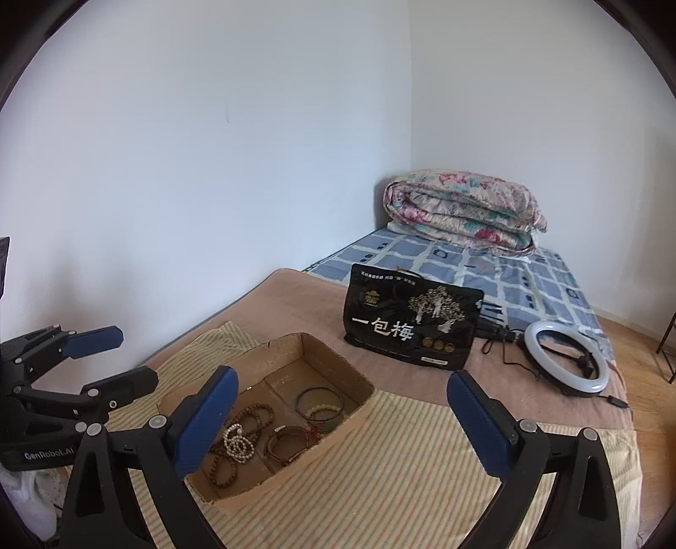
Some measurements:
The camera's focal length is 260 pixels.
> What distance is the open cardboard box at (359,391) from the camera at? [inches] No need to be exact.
14 inches.
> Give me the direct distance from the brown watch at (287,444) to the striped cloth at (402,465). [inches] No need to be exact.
6 inches.
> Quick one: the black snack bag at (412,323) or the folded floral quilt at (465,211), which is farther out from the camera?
The folded floral quilt.
